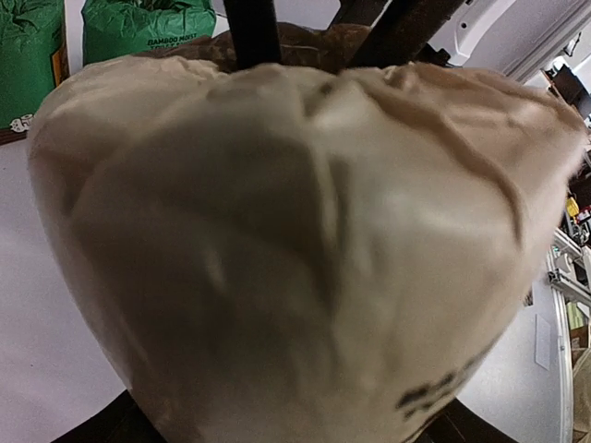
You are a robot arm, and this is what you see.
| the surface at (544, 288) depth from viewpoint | 45.8 cm |
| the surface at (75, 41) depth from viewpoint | 20.9 cm |
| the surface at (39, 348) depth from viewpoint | 16.5 cm |
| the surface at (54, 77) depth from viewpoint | 20.0 cm |
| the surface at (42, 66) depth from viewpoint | 17.7 cm |
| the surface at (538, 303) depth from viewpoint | 42.7 cm |
